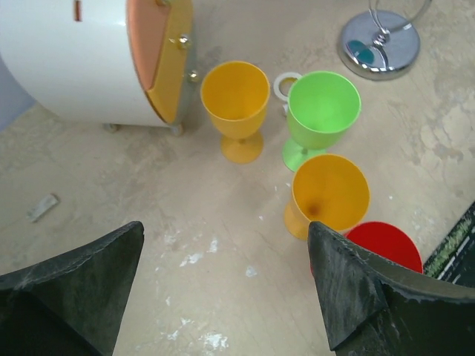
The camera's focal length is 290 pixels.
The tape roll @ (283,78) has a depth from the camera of 0.529 m.
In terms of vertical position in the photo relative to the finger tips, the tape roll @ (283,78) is further up.
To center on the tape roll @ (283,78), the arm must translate right.
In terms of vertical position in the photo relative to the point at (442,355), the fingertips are further up.
